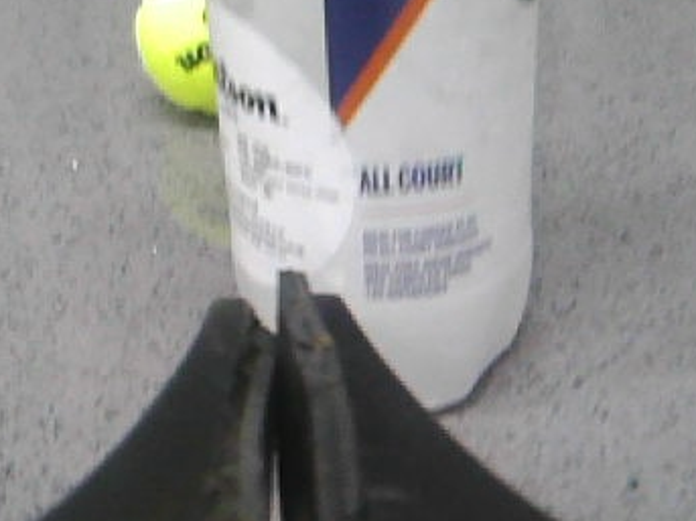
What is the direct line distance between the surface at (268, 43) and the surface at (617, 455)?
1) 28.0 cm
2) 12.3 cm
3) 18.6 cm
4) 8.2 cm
2
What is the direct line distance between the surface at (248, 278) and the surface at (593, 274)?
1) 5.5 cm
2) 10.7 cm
2
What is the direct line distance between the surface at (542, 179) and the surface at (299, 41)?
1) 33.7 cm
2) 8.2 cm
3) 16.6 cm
3
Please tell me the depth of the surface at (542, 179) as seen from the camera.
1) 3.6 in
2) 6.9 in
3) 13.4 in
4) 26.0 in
3
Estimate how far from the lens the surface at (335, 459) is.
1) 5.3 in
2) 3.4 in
2
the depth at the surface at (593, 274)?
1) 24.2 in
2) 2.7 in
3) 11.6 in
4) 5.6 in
3
